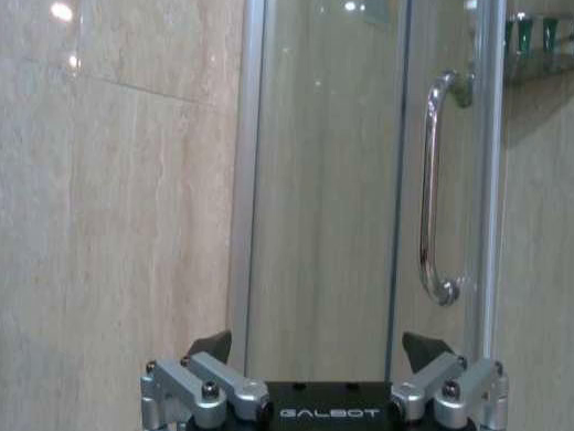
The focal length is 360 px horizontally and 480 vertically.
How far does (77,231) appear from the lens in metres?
0.56

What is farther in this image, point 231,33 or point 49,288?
point 231,33

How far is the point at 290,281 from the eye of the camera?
0.55m

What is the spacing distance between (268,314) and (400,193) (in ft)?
1.07

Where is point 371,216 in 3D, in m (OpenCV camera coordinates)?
(0.093, 0.000, 0.390)

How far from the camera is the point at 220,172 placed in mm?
660

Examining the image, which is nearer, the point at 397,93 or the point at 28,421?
the point at 397,93

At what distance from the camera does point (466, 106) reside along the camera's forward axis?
0.31 meters

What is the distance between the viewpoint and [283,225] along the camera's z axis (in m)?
0.59

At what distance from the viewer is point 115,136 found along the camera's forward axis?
584 mm

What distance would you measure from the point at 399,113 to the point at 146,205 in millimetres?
430

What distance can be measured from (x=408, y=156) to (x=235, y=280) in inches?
15.62

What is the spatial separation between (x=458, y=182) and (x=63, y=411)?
0.61 meters

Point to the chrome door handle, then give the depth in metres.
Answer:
(434, 189), 0.302 metres

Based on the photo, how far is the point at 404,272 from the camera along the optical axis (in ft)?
1.10

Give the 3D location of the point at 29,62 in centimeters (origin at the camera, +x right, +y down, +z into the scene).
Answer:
(-37.0, -16.5, 53.4)

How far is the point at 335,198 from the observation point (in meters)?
0.46
